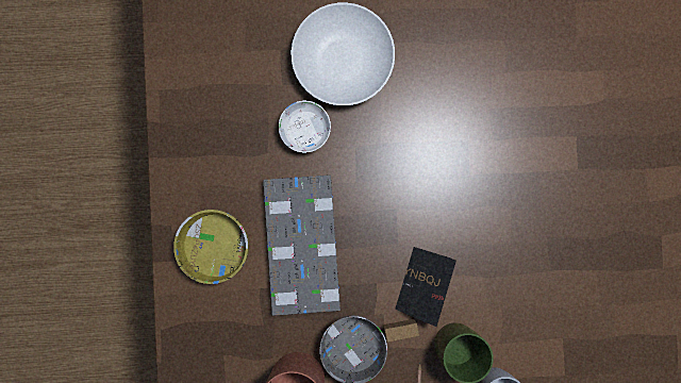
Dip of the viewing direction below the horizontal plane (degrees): 88
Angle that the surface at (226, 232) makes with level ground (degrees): 0
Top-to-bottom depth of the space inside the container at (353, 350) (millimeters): 44
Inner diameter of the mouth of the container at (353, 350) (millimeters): 105
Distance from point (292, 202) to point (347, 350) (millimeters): 262
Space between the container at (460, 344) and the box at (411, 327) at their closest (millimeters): 31
